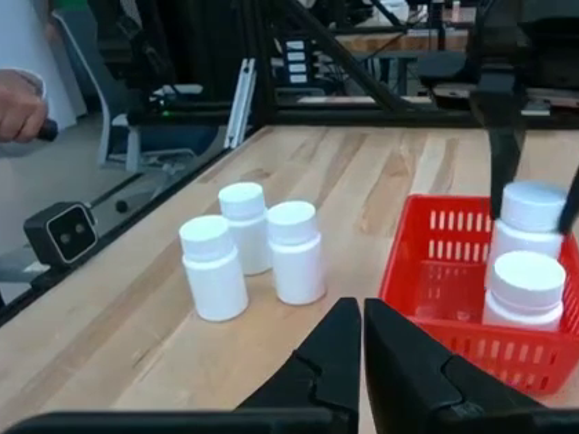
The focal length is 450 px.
[request] distance from camera to the round white cap at (532,200) in cm? Reply in plain English.
[reply] 26.0 cm.
[request] How broad is the round white cap at (532,200) in cm? Reply in plain English.
[reply] The round white cap at (532,200): about 3.3 cm.
[request] Is it the pill bottle at (527,276) or the red basket that's farther from the camera? Reply in plain English.
[reply] The red basket is further.
